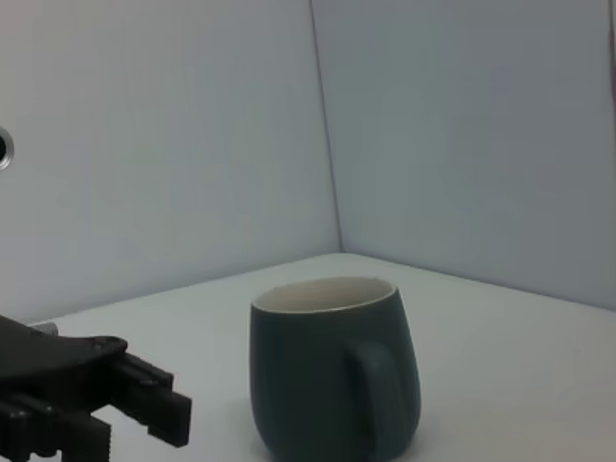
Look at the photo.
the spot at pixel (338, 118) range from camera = 39 in
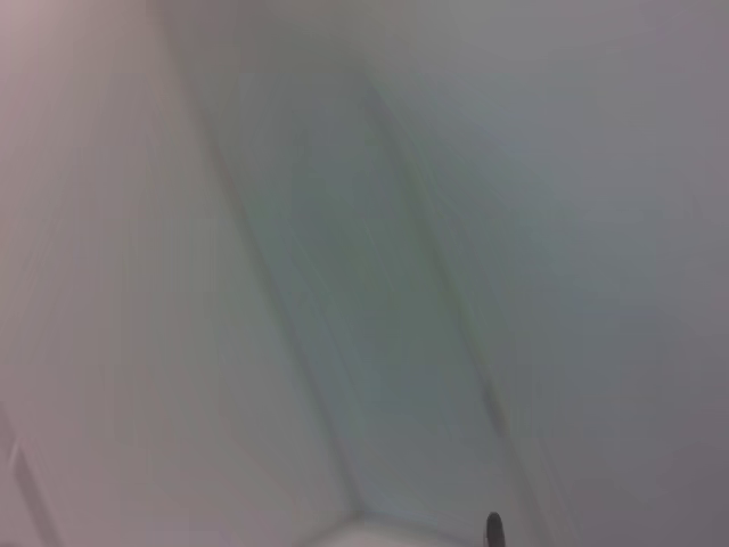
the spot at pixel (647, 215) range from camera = 19 in
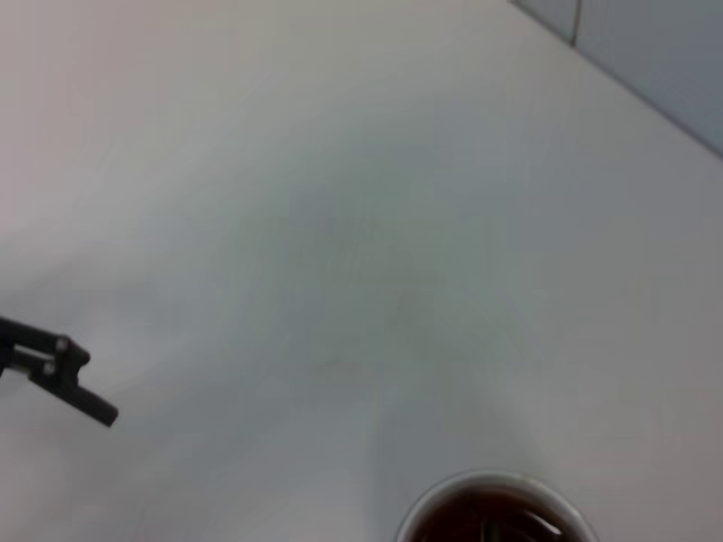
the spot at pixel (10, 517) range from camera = 15 in
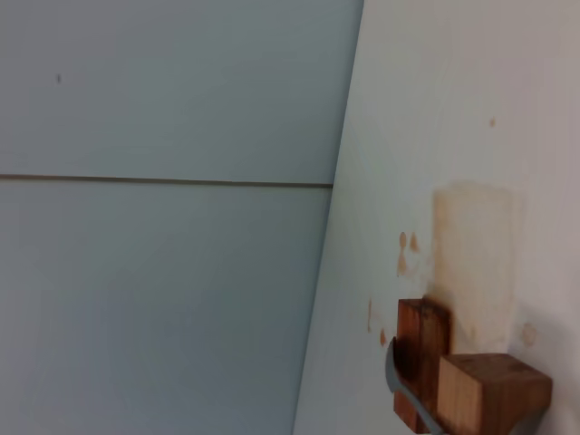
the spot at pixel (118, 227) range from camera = 19 in
